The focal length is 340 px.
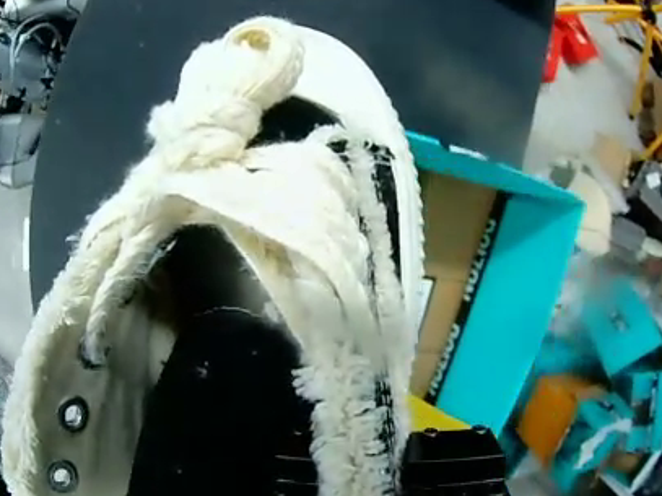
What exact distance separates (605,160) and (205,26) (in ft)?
5.373

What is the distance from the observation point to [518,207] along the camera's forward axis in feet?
1.242

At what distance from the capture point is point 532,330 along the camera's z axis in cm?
31.8

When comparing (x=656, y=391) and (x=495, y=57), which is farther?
(x=656, y=391)

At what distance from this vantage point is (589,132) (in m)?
1.206

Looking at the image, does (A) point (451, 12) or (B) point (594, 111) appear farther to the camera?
(B) point (594, 111)

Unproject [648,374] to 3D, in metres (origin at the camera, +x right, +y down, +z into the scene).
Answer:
(1.215, 0.485, 0.846)

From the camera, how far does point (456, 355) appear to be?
1.427 ft

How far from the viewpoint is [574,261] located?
1.150m

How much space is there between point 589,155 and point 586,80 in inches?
15.20

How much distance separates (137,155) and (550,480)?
255.2cm

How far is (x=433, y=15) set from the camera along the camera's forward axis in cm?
36.9

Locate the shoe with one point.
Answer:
[248, 213]

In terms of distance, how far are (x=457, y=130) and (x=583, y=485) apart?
1.679m

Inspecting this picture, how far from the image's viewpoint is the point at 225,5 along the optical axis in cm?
34.0

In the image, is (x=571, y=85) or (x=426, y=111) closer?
(x=426, y=111)

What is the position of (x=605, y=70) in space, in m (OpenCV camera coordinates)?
(1.307, -0.948, 1.147)

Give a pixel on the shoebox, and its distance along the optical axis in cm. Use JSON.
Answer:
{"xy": [498, 296], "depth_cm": 38.2}

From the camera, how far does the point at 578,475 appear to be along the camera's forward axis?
0.928 meters
